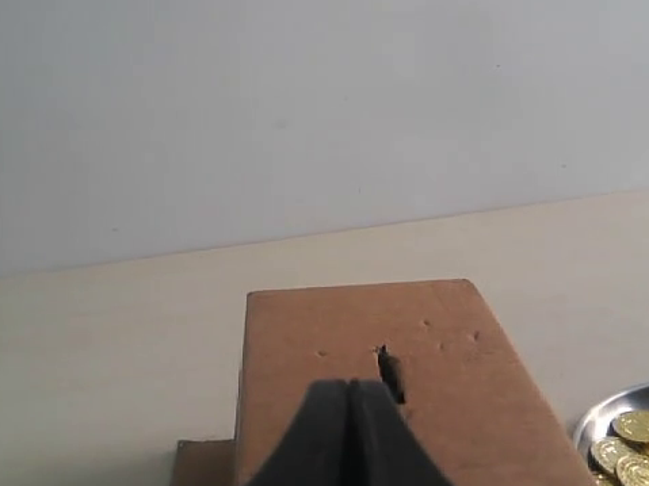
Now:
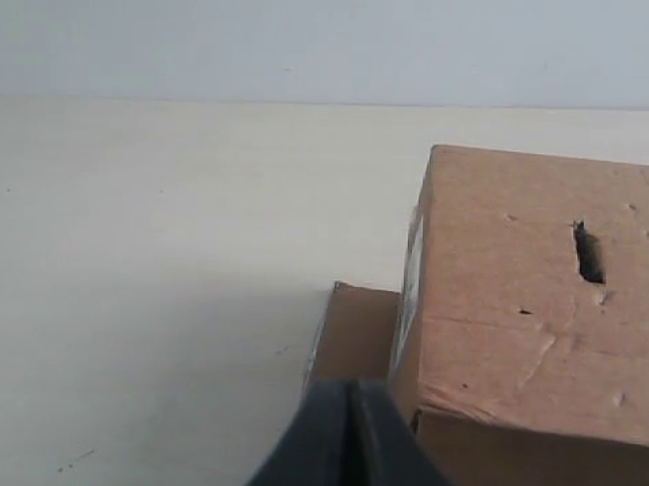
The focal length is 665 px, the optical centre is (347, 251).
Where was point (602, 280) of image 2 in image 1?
[403, 400]
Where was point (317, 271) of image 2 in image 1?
[161, 432]
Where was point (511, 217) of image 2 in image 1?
[321, 353]
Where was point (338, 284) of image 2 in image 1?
[181, 444]
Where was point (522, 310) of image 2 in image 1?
hidden
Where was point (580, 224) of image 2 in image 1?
[382, 347]
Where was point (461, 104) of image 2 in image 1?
[291, 235]
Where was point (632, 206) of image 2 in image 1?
[426, 322]
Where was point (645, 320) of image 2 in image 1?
[441, 432]
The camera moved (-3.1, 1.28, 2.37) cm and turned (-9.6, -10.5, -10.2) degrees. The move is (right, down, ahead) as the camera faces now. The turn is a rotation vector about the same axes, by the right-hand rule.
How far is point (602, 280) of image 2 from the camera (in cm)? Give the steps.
Match in image 1: (403, 400)
Lens distortion: small
Corrected for the turn = (403, 400) rotated by (9.6, 10.5, 10.2) degrees = (508, 308)
Disparity in x = 508 − 602 = -94 px
Pixels from centre = 508 − 347 = 161 px
Depth = (focal length × move right − pixels from centre × move ahead) / disparity = (665 × (-3.1) − 161 × 2.37) / (-94) = (-2061.5 − 381.57) / (-94) = -2443.07 / (-94) = 26.0 cm
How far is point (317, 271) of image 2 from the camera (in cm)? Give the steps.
Match in image 1: (161, 432)
Lens distortion: small
Corrected for the turn = (161, 432) rotated by (9.6, 10.5, 10.2) degrees = (273, 290)
Disparity in x = 273 − 317 = -44 px
Pixels from centre = 273 − 347 = -74 px
Depth = (focal length × move right − pixels from centre × move ahead) / disparity = (665 × (-3.1) − (-74) × 2.37) / (-44) = (-2061.5 − (-175.38)) / (-44) = -1886.12 / (-44) = 42.9 cm
